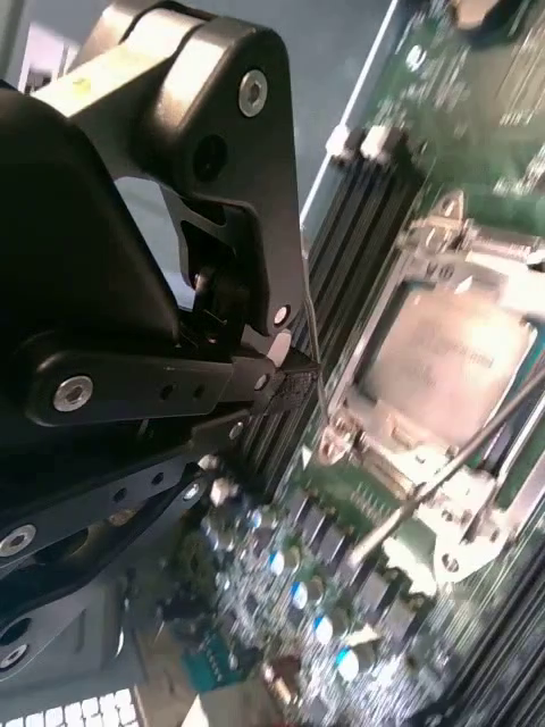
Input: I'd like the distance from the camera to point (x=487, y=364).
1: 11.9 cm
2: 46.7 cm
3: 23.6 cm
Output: 1
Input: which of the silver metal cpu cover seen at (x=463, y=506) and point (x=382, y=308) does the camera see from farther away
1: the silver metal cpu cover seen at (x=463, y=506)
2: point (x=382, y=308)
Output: 2
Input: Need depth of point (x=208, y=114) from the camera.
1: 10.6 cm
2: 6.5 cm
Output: 2
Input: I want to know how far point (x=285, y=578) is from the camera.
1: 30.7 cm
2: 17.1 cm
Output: 2
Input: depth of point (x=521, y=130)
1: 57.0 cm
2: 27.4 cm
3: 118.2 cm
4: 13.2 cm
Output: 4
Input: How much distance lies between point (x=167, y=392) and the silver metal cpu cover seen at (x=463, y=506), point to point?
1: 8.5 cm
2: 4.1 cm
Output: 1
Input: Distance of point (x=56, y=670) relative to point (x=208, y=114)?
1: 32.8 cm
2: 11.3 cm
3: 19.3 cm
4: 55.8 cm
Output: 3
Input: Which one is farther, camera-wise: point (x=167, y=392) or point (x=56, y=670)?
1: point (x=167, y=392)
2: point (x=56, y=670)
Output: 2
